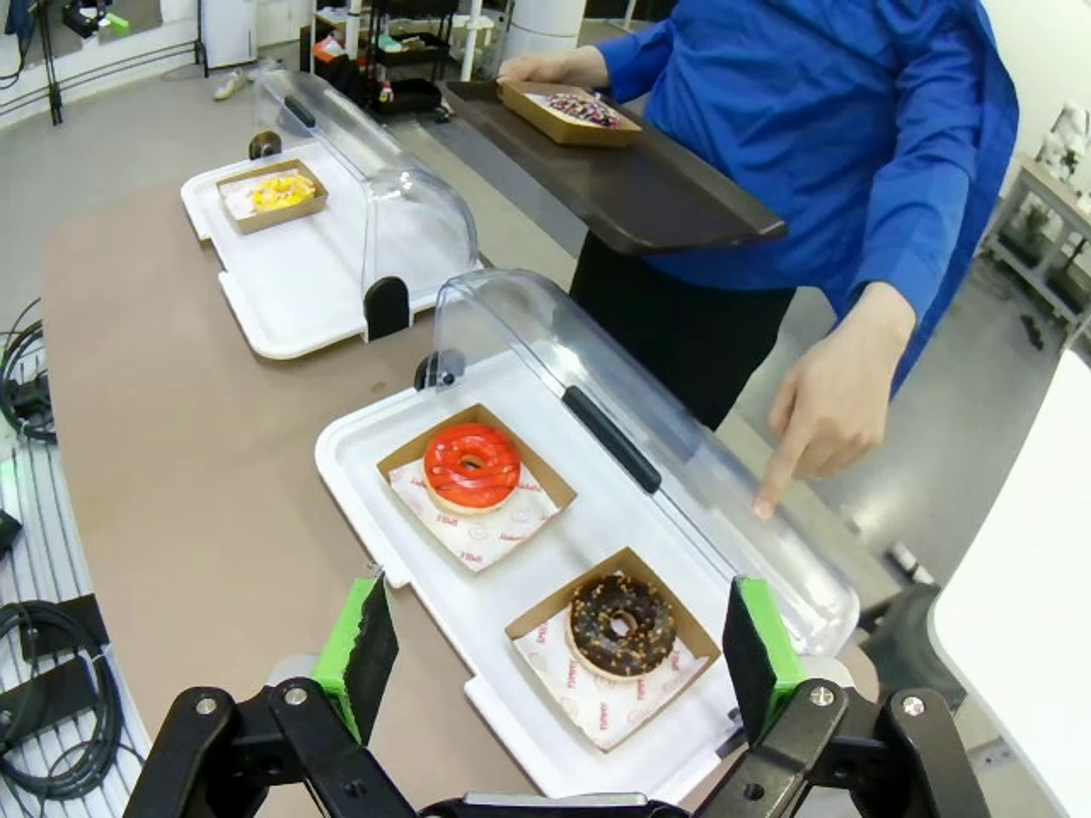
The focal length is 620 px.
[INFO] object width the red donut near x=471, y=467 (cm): 9.0
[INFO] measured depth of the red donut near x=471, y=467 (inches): 22.3
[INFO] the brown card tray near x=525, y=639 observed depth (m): 0.494
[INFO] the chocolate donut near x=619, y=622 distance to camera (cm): 49.7
